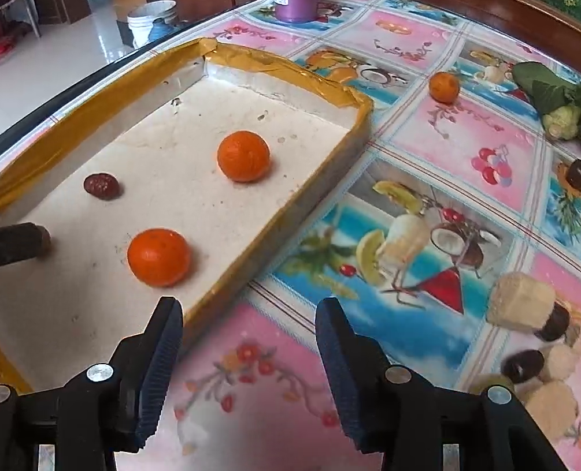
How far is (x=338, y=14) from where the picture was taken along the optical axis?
44.3cm

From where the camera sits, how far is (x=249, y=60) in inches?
11.11

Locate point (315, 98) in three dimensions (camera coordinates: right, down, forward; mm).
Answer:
(23, -110, 273)

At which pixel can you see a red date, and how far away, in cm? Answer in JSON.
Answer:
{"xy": [102, 185], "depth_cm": 22.7}

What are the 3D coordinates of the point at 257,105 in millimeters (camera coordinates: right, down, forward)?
(-27, -112, 293)

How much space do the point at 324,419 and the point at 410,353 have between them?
0.06 meters

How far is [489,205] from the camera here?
0.23m

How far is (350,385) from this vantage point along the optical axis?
8.1 cm

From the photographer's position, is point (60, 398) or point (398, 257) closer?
point (60, 398)

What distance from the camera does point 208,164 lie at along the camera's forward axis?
0.26m

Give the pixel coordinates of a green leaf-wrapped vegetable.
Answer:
(557, 100)

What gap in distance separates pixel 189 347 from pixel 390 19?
1.578 ft

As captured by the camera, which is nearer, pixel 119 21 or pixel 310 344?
pixel 310 344

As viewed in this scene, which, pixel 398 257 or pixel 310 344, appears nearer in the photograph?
pixel 310 344

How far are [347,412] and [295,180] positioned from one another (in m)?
0.18

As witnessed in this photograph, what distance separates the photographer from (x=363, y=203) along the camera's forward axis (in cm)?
23.6

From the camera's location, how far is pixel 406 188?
0.24 meters

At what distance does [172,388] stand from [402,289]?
13.8 cm

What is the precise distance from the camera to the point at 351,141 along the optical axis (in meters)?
0.22
